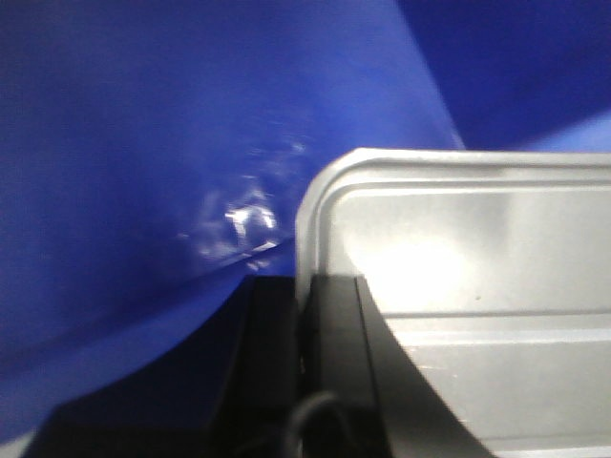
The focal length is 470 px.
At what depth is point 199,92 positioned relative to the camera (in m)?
0.349

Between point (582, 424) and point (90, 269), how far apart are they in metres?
0.278

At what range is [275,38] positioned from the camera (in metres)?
0.365

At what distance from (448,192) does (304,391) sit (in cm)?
7.4

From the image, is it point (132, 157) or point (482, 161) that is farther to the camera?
point (132, 157)

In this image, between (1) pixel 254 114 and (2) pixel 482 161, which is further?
(1) pixel 254 114

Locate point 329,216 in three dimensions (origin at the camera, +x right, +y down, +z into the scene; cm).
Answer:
(1.0, 0.2, 12.7)

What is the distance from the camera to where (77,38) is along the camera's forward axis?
34.7 cm

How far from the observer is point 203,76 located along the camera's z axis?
35.2 centimetres

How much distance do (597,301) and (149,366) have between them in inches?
5.06

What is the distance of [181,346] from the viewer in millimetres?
82

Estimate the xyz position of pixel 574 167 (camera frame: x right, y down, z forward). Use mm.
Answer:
(76, -11, 130)

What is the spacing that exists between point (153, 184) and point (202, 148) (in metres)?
0.043

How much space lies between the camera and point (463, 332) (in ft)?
0.453

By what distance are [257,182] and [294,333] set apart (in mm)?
247

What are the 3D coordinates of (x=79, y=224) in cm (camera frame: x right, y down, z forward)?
(-14.4, 1.1, 31.7)

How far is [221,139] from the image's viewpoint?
343 millimetres

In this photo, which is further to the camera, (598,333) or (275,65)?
(275,65)

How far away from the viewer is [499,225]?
0.440ft

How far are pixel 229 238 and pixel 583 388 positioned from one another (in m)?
0.227

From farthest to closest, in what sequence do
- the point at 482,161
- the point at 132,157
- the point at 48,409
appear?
the point at 132,157 > the point at 48,409 > the point at 482,161

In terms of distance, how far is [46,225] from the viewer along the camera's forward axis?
314 millimetres

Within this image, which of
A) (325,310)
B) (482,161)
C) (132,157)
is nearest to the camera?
(325,310)
